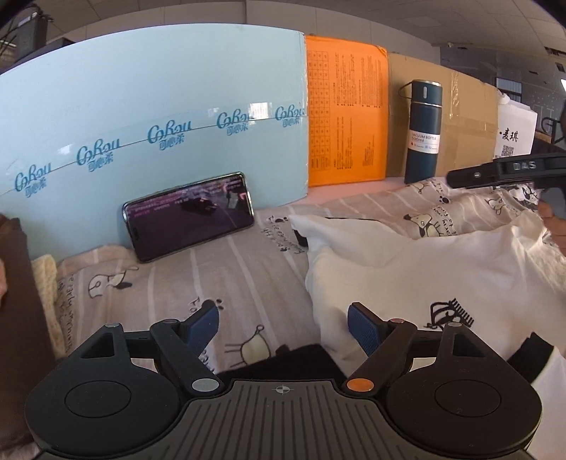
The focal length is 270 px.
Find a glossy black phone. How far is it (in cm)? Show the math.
Pixel: (189, 216)
Opposite edges: (180, 185), (199, 244)
Apparent span = √((199 − 180)² + (244 − 185)²) = 62 px
True span ≈ 7.4 cm
Distance from the camera = focal length × true span ÷ apparent span = 270 × 7.4 ÷ 62 = 32.2 cm
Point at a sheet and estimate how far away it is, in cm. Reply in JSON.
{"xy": [226, 283], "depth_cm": 22.9}
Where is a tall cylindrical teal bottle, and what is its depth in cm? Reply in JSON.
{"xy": [423, 131], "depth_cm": 41.6}
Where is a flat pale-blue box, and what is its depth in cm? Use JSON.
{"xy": [152, 106], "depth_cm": 23.7}
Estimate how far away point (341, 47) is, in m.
0.37
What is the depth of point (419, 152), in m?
0.44
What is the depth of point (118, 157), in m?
0.24
